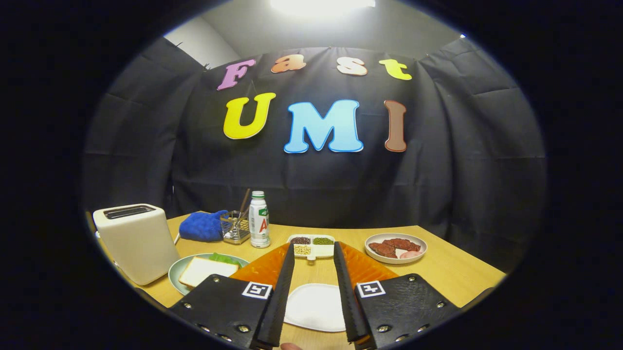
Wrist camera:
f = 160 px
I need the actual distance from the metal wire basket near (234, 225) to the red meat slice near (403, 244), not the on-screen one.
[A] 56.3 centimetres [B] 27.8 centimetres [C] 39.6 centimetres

A

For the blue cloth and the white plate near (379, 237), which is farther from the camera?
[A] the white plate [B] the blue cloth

A

